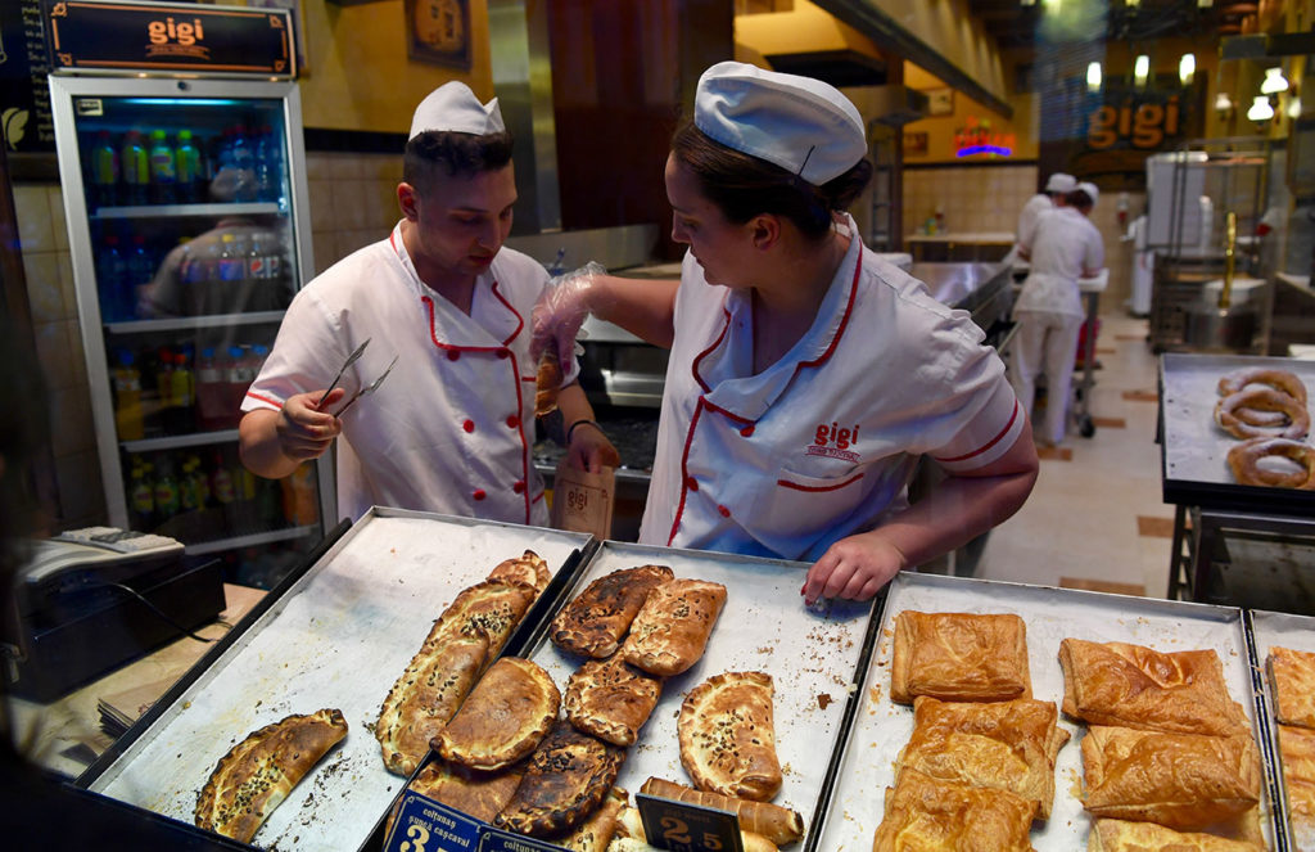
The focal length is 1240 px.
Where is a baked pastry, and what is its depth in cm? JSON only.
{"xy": [1169, 776], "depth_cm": 114.2}
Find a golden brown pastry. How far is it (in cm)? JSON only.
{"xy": [1148, 689], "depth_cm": 124.0}
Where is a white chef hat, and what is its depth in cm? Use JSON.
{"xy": [781, 120], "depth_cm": 138.0}
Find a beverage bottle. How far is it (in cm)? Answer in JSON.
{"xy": [127, 400], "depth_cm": 306.7}
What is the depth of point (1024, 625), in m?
1.343
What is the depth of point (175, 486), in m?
3.216
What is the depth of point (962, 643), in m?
1.317
